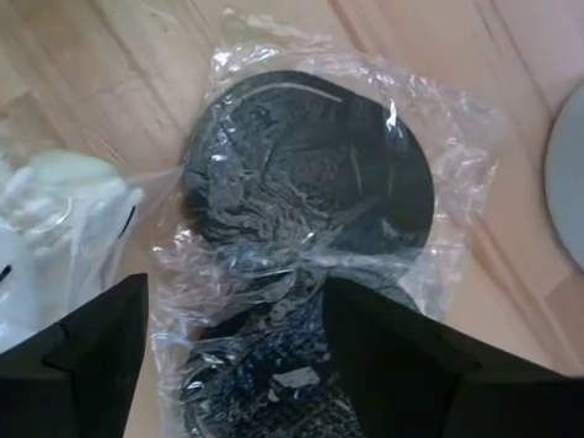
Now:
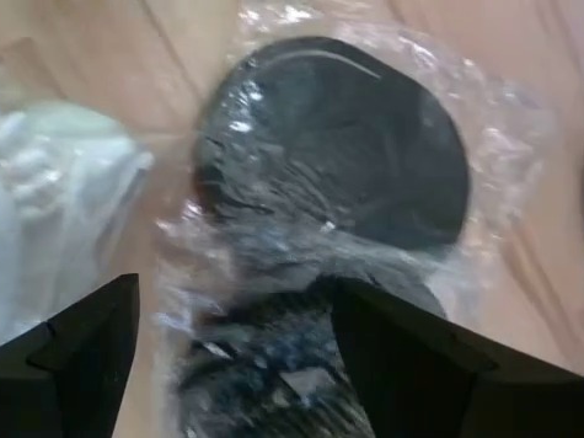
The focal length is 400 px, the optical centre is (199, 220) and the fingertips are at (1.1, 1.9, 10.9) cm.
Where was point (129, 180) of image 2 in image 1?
[124, 216]
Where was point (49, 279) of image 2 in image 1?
[62, 306]
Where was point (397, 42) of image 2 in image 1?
[356, 68]
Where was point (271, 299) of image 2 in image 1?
[259, 309]
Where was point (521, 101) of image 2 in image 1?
[476, 110]
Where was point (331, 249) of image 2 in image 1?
[308, 260]
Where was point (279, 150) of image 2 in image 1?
[256, 175]
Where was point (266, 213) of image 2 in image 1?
[249, 232]
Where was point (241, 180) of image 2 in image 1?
[225, 205]
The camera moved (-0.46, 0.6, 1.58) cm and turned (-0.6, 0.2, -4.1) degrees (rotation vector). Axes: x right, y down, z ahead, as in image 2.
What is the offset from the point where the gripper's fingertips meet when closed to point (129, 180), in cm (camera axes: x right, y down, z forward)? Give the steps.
Match in image 1: (124, 216)
Lens distortion: small
Corrected for the turn = (124, 216) rotated by (0.6, -0.2, 4.1) degrees = (123, 206)
Disparity in y = 206 - 180 = 26 px
Pixels from centre = 206 - 220 = -14 px
Depth = (focal length × move down - pixels from centre × move ahead) / disparity = (400 × 0.6 - (-14) × 1.58) / 26 = (240 - (-22.12)) / 26 = 262.12 / 26 = 10.1 cm
Right of the camera = (x - centre x) × depth / focal length = (129 - 199) × 10.1 / 400 = -1.8 cm
Down from the camera = (y - centre y) × depth / focal length = (180 - 220) × 10.1 / 400 = -1.0 cm
Offset = (right, down, depth) - fingertips = (-1.8, -1.0, 10.1) - (1.1, 1.9, 10.9) = (-2.9, -2.9, -0.8) cm
Would closing now pinch that exact spot? no
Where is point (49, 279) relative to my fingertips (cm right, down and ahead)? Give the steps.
Match in image 1: (62, 306)
Lens distortion: small
Corrected for the turn = (62, 306) rotated by (0.6, -0.2, 4.1) degrees = (55, 292)
Disparity in y = 292 - 279 = 13 px
Pixels from centre = 292 - 220 = 72 px
Depth = (focal length × move down - pixels from centre × move ahead) / disparity = (400 × 0.6 - 72 × 1.58) / 13 = (240 - 113.76) / 13 = 126.24 / 13 = 9.7 cm
Right of the camera = (x - centre x) × depth / focal length = (49 - 199) × 9.7 / 400 = -3.6 cm
Down from the camera = (y - centre y) × depth / focal length = (279 - 220) × 9.7 / 400 = 1.4 cm
Offset = (right, down, depth) - fingertips = (-3.6, 1.4, 9.7) - (1.1, 1.9, 10.9) = (-4.7, -0.5, -1.2) cm
Would closing now pinch that exact spot? maybe
